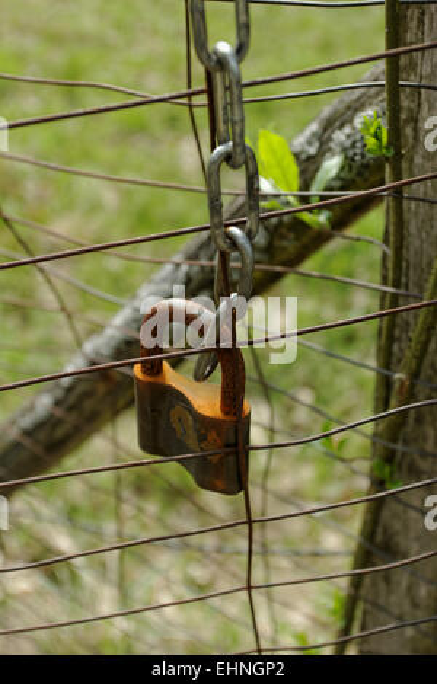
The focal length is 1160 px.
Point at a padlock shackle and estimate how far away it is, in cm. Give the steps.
Location: (223, 354)
Endpoints: (152, 306), (243, 398)
Apparent size = sqrt((243 - 152)^2 + (398 - 306)^2) = 129 px
Actual size: about 4.9 cm
Distance from the camera = focal length * actual size / apparent size = 1160 * 4.9 / 129 = 44.1 cm
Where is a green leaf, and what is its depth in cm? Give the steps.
Location: (277, 162)
Endpoints: (262, 128), (292, 191)
Apparent size = sqrt((292 - 262)^2 + (191 - 128)^2) = 70 px
Actual size: about 3.0 cm
Distance from the camera = focal length * actual size / apparent size = 1160 * 3.0 / 70 = 49.7 cm
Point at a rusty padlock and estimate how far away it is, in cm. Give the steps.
Location: (193, 408)
Endpoints: (158, 303), (222, 492)
Apparent size = sqrt((222 - 158)^2 + (492 - 303)^2) = 200 px
Actual size: about 8.0 cm
Distance from the camera = focal length * actual size / apparent size = 1160 * 8.0 / 200 = 46.4 cm
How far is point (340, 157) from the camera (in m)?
0.53
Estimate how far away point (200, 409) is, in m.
0.46
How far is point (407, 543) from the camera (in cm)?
62.2
